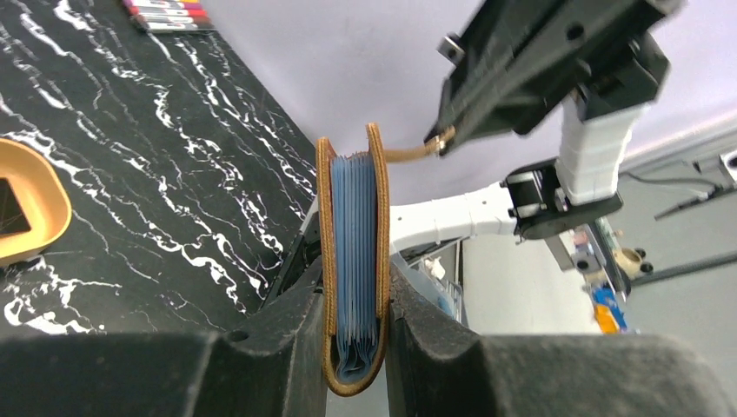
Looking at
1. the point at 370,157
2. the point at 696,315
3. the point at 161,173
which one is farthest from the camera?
the point at 696,315

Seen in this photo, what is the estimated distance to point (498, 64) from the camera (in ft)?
0.568

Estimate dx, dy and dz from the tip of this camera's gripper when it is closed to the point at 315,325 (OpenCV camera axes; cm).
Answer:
(-0.8, 0.7, -6.8)

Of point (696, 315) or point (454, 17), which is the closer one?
point (454, 17)

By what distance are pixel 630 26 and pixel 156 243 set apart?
46.9 cm

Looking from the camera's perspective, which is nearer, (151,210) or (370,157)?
(370,157)

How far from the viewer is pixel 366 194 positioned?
0.107m

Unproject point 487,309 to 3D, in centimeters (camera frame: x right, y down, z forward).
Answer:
(97.0, 75.5, 289.8)

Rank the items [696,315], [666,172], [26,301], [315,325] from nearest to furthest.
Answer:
[315,325]
[26,301]
[666,172]
[696,315]

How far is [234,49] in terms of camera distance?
0.691m

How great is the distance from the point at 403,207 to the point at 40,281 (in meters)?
0.423

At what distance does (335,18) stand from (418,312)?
0.669 metres

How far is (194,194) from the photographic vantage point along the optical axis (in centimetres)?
50.2

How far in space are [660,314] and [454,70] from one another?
3016 mm

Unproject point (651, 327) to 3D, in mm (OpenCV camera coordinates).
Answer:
(1878, 746, 2404)

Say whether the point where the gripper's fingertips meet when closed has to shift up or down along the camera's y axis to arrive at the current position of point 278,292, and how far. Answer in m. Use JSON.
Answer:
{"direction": "down", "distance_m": 0.101}

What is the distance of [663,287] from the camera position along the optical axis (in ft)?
8.381

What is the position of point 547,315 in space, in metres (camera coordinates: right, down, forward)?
(1.296, 0.722, 2.597)

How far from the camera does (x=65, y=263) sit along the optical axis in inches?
13.98

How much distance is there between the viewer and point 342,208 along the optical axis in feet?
0.350

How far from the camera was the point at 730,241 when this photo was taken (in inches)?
98.51

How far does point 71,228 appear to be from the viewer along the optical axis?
14.60 inches

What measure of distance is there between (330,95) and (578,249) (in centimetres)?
64.8

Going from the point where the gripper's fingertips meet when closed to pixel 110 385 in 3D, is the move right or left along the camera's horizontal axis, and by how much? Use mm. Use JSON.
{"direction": "left", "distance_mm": 18}

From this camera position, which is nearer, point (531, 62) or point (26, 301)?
point (531, 62)

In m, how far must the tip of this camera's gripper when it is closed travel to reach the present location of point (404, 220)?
0.404

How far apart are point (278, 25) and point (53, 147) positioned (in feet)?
1.411
